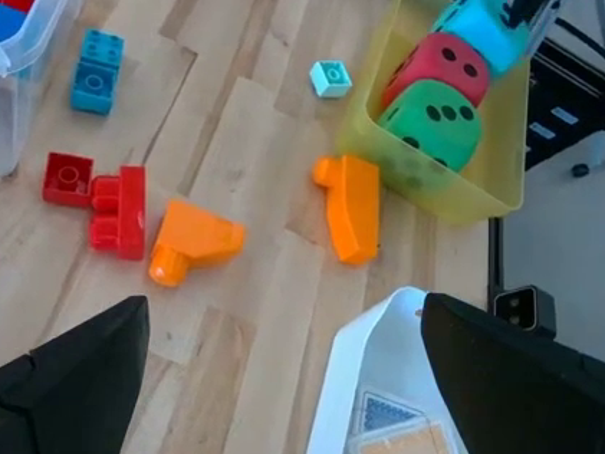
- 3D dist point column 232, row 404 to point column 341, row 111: 32 cm.
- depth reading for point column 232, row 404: 33 cm.
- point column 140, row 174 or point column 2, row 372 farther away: Point column 140, row 174.
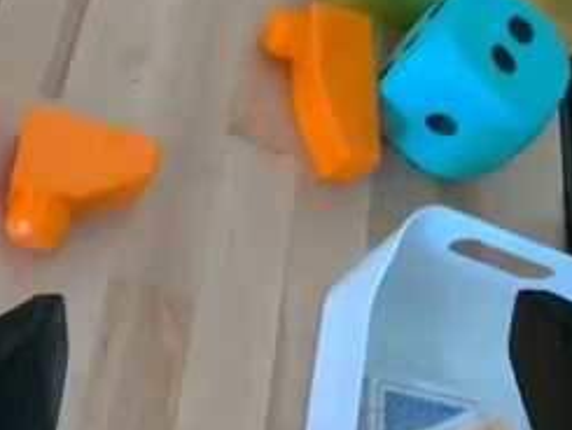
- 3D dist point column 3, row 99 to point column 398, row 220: 22 cm.
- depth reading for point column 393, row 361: 38 cm.
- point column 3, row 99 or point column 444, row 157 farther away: Point column 444, row 157.
